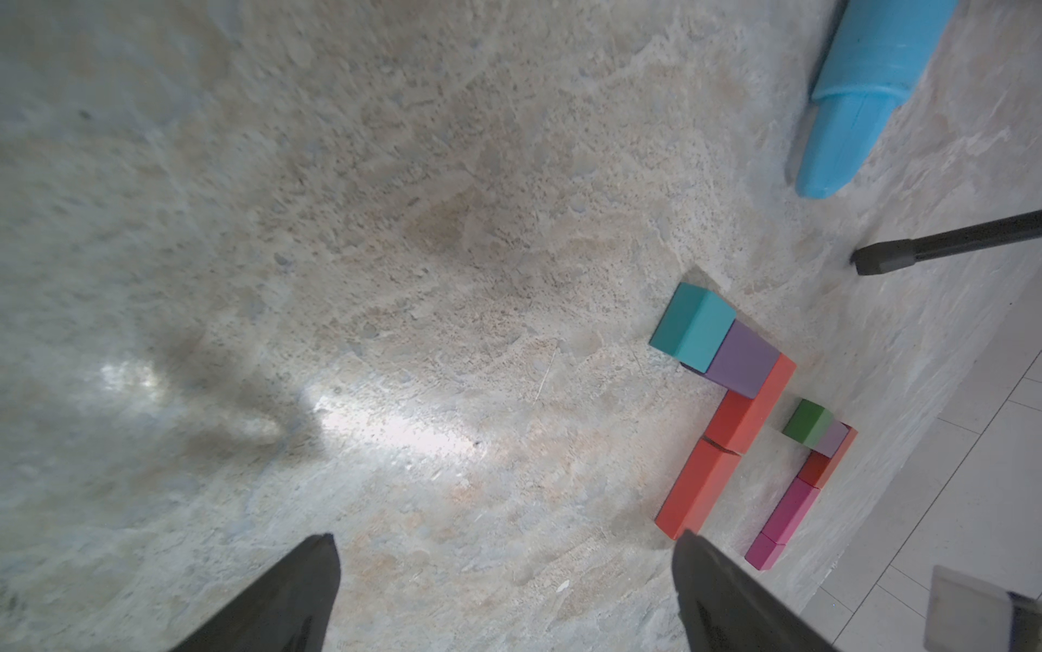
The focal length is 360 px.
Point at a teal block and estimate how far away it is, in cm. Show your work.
Pixel: (694, 328)
Endpoints: (666, 310), (722, 341)
Span in pixels = sqrt((722 - 666)^2 + (341 - 310)^2) = 64 px
Real span: about 3.0 cm
Depth = focal length * real span / span in pixels = 360 * 3.0 / 64 = 16.9 cm
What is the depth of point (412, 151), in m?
0.093
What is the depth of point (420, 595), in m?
0.151
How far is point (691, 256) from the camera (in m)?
0.159
